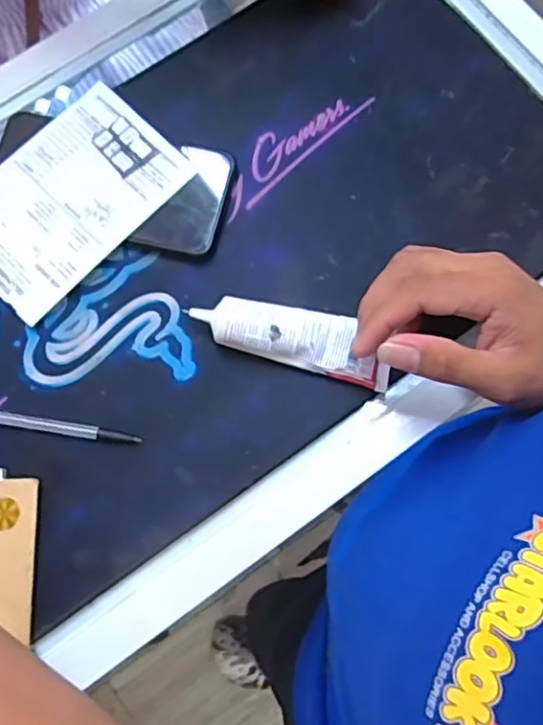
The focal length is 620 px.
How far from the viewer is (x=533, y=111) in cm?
42.5

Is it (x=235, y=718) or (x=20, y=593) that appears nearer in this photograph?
(x=20, y=593)

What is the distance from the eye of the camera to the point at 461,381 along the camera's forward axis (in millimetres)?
323

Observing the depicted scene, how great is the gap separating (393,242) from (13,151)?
27.3cm

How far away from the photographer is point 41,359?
418 millimetres

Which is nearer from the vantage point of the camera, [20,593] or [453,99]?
[20,593]

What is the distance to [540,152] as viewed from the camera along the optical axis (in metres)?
0.42

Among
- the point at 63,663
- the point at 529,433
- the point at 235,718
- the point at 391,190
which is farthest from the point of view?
the point at 235,718

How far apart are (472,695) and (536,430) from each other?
0.465 ft

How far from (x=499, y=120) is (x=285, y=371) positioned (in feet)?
0.76

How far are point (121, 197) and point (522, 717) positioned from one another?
0.37 meters

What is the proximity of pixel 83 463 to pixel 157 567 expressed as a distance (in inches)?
3.12

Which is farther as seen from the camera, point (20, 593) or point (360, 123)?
point (360, 123)

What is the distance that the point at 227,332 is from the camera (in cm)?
38.5

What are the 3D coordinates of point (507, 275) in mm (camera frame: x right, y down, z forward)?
(128, -48, 328)

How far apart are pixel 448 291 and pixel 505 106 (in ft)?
0.62

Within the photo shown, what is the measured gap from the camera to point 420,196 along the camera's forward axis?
42.0 centimetres

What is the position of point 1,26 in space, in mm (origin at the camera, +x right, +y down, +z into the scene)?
(-232, -292, 535)

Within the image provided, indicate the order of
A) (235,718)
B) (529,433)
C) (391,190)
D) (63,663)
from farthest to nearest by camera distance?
(235,718)
(391,190)
(63,663)
(529,433)

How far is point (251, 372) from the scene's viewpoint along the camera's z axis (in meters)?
0.41

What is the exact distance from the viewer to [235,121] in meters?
0.44

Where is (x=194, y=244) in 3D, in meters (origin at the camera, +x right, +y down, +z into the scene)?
(-0.050, -0.080, 0.416)

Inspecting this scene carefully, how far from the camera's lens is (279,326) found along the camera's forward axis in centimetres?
38.7
